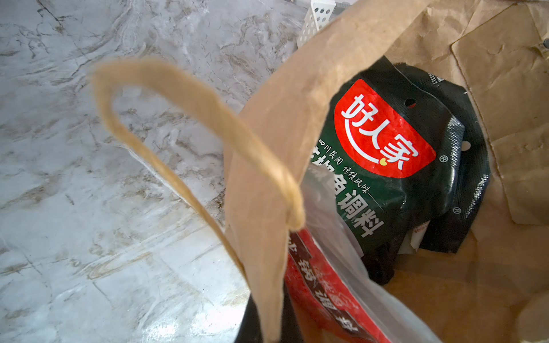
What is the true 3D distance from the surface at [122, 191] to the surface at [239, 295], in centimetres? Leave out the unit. 23.3
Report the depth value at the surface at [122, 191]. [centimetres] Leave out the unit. 28.2
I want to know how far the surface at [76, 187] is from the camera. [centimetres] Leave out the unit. 26.5
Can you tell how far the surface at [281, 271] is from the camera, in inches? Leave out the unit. 3.1
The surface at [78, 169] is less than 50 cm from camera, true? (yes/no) yes
